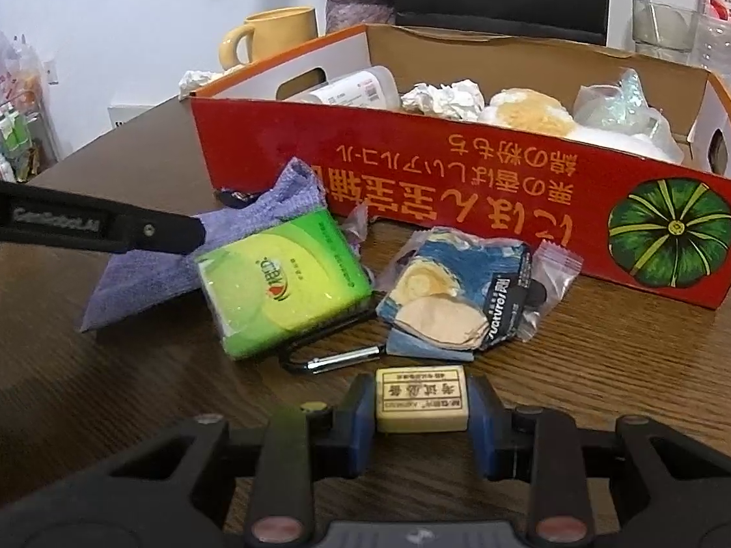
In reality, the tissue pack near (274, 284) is 6.4 cm wide.
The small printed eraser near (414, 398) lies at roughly 15.0 cm from the camera.
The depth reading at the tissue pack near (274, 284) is 19.3 cm.
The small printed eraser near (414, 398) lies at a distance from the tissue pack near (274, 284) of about 8.0 cm.
